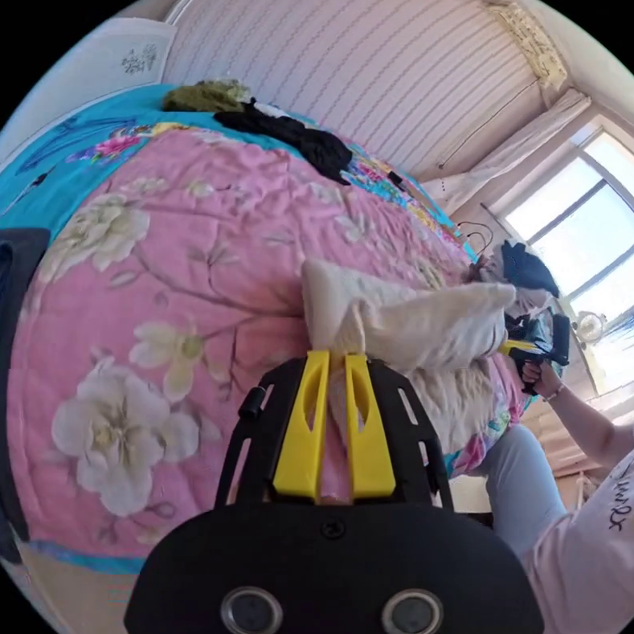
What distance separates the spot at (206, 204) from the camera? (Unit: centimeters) about 37.9 cm
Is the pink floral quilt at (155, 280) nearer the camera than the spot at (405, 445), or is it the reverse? the spot at (405, 445)
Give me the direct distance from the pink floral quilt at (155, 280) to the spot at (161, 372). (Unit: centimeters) about 12.2 cm
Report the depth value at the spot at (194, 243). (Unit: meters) about 0.314 m
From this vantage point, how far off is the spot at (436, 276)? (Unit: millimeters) about 747 mm
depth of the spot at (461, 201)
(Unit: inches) about 83.7 in
